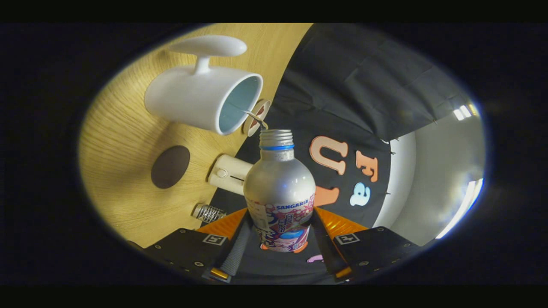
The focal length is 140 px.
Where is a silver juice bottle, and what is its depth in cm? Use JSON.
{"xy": [278, 183], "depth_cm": 10.2}
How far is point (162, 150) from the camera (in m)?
0.158
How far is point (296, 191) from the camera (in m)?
0.103
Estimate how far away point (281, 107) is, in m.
0.936
